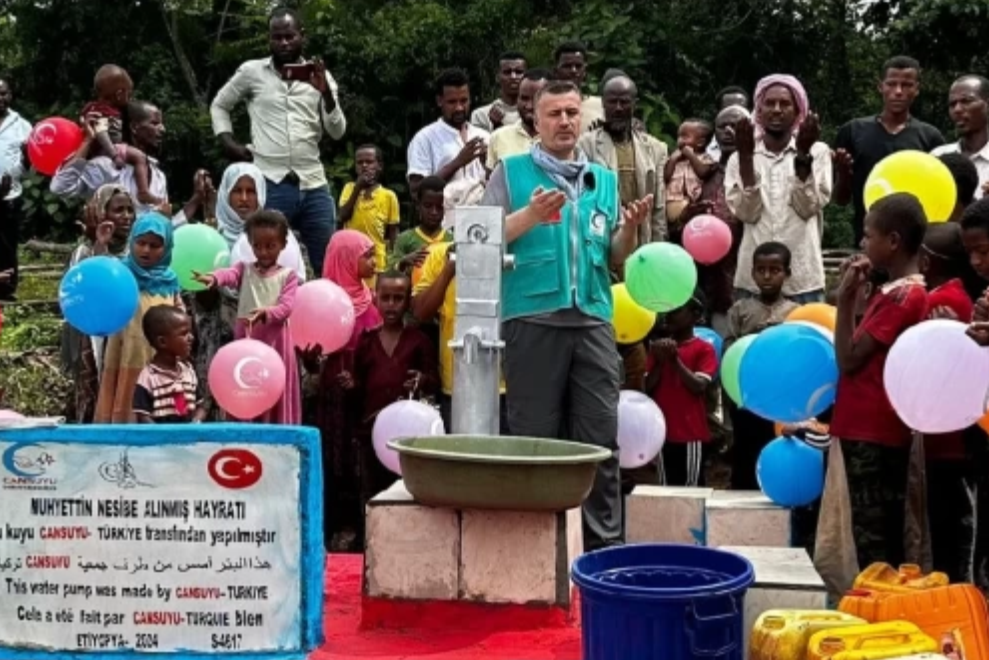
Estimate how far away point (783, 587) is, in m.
5.39
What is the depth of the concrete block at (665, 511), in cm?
660.2
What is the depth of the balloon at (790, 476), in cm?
671.5
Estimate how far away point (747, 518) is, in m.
6.36
